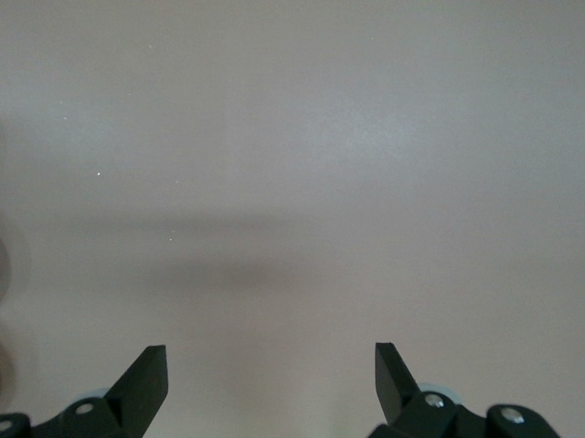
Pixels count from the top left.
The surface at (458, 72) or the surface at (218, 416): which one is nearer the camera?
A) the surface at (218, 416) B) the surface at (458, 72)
B) the surface at (458, 72)

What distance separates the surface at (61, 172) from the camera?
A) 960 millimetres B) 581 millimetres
B) 581 millimetres

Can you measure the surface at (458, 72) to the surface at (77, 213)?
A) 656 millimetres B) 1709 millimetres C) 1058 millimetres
A) 656 millimetres

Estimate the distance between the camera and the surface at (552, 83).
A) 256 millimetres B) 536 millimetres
B) 536 millimetres

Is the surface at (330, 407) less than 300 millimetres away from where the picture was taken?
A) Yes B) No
B) No

